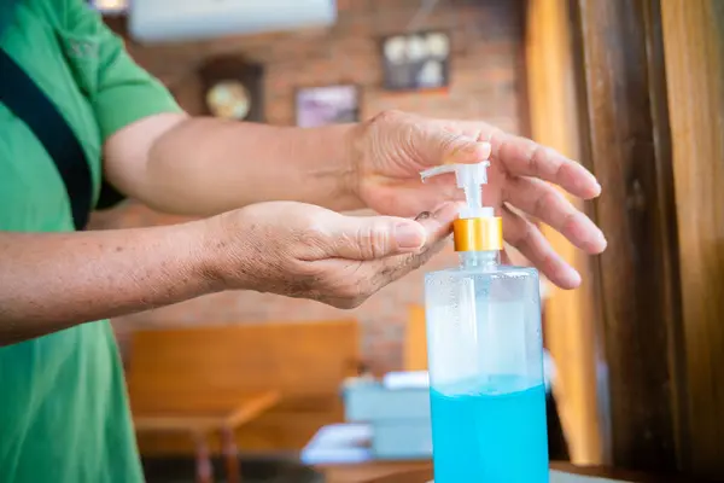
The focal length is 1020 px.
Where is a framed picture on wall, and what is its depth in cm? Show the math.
Position in the image: (416, 60)
Opposite edges: (383, 67), (449, 56)
Span in the image = sqrt((449 - 383)^2 + (67 - 56)^2) = 67 px
True span ≈ 29.0 cm
Depth = focal length * true span / span in the image = 1020 * 29.0 / 67 = 441.5 cm
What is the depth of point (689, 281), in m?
1.05
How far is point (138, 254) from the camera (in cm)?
94.5
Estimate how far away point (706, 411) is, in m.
1.04
